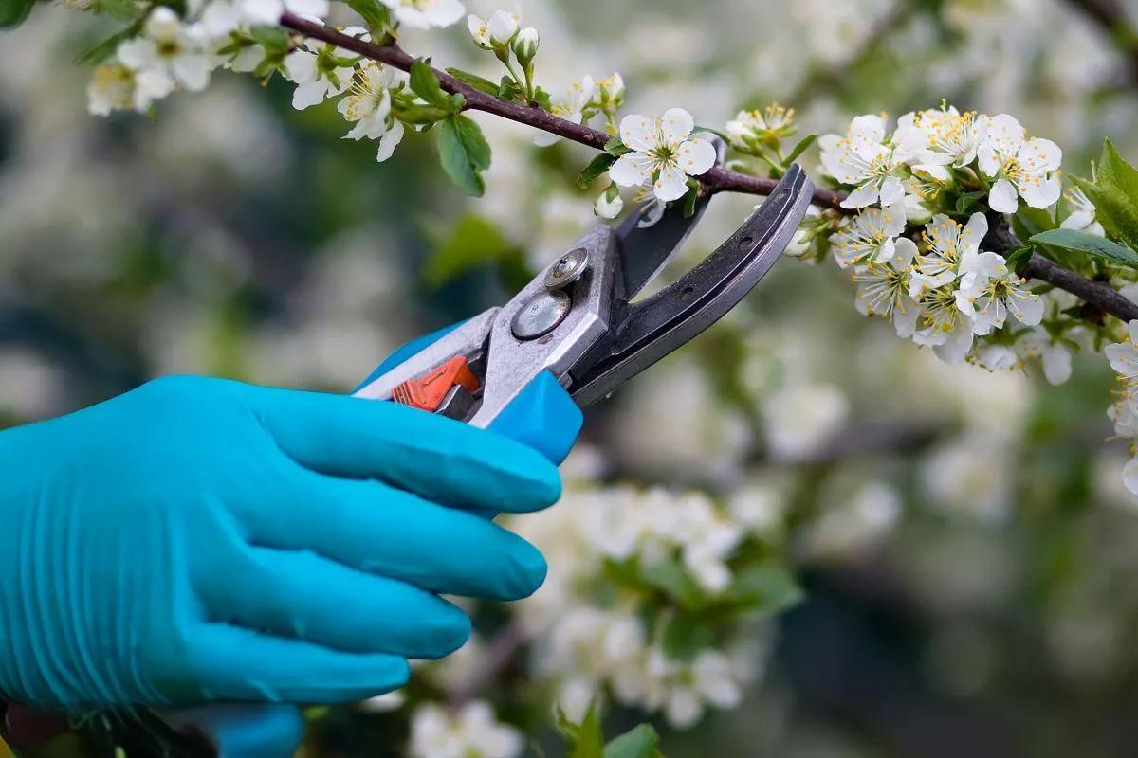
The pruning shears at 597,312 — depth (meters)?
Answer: Roughly 0.40 m.
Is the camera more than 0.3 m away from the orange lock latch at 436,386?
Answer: yes
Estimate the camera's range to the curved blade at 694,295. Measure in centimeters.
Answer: Somewhere near 39 cm.
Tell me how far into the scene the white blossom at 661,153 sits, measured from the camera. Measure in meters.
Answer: The camera is 0.38 m from the white blossom at 661,153.
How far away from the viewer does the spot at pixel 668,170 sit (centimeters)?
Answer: Its depth is about 38 cm.
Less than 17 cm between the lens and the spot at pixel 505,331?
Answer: no
